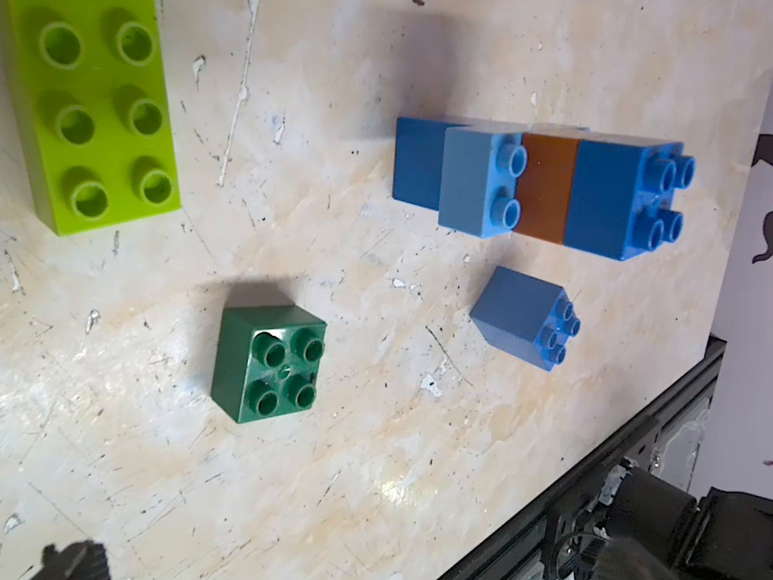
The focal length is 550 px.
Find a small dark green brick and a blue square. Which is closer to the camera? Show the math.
Small dark green brick: at (270, 338), depth ≈ 17.7 cm
Blue square: at (526, 317), depth ≈ 27.2 cm
Comparison: 17.7 < 27.2
Answer: small dark green brick
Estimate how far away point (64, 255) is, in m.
0.149
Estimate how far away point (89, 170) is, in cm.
13.0
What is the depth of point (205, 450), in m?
0.197
